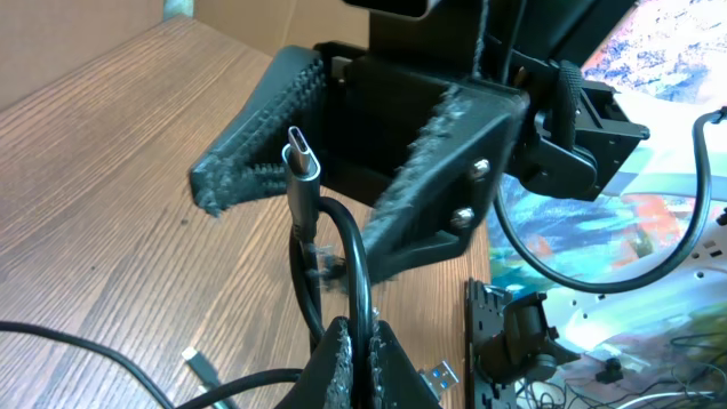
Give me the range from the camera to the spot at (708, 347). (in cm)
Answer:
About 126.5 cm.
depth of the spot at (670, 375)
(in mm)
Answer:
About 1397 mm.
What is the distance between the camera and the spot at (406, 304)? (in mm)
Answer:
About 580 mm.
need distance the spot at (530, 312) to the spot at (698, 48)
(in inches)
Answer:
About 25.8 in.
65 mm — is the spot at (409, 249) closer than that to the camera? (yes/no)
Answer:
No.
